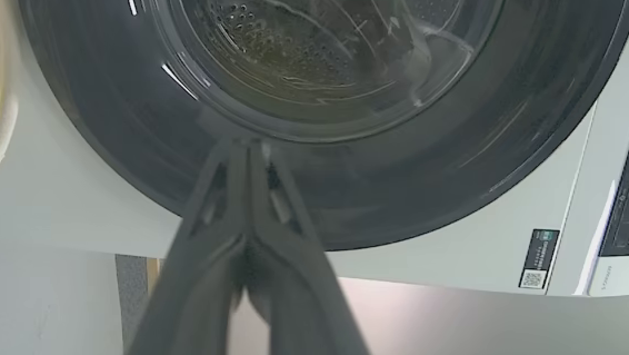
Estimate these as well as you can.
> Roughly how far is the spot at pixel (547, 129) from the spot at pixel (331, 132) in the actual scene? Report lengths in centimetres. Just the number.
17.3
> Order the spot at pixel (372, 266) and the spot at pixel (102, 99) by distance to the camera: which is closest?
spot at pixel (102, 99)
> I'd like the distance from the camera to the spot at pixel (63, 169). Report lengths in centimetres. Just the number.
53.8
